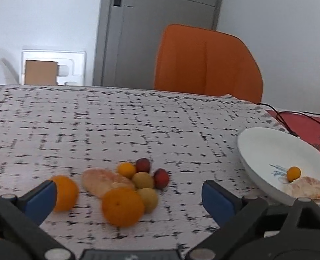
Depth-wise, of the peeled pomelo segment @ (105, 179) and the orange chair @ (206, 66), the nearer is the peeled pomelo segment.
A straight line from the orange chair @ (206, 66) to the point at (234, 141) would be 1.7 ft long.
Between the point at (213, 5) and the point at (234, 141), the nearer to the camera turns out to be the point at (234, 141).
Along the camera's viewing axis, the point at (119, 6) is 4.9 ft out.
The depth of the point at (71, 27) is 4.9 ft.
The distance from the camera to the point at (65, 26) is 4.8 ft.
Looking through the camera, the point at (76, 158) is about 1.0 ft away.
